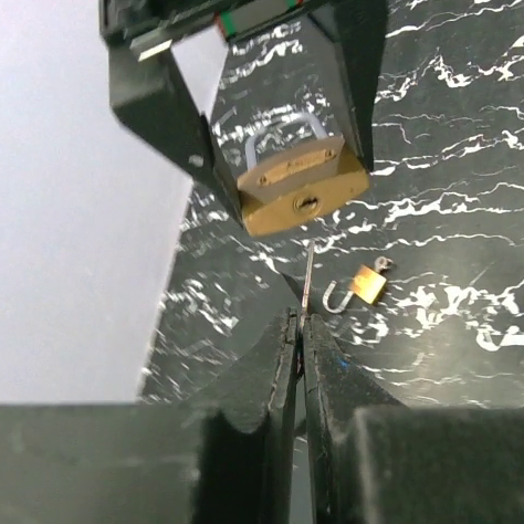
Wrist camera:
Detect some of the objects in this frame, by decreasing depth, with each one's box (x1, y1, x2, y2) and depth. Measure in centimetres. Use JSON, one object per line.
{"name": "small open padlock", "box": [323, 256, 394, 314], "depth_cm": 50.2}
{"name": "small open padlock", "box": [238, 113, 368, 237], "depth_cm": 20.1}

